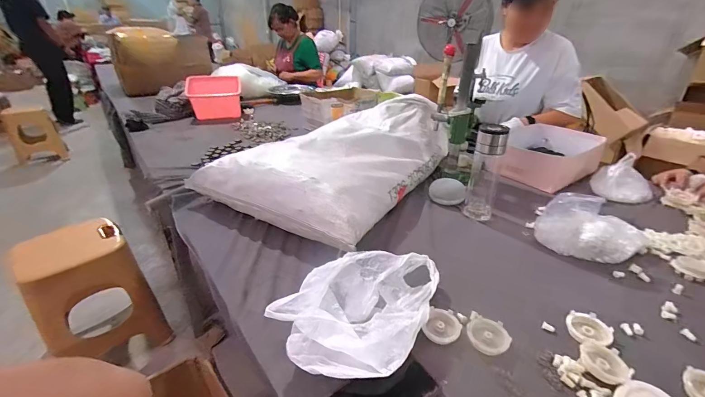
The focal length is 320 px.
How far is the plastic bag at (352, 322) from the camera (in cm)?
51.7
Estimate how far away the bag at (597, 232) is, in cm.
68.1
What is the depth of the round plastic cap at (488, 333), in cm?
49.6
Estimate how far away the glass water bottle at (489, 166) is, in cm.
79.4
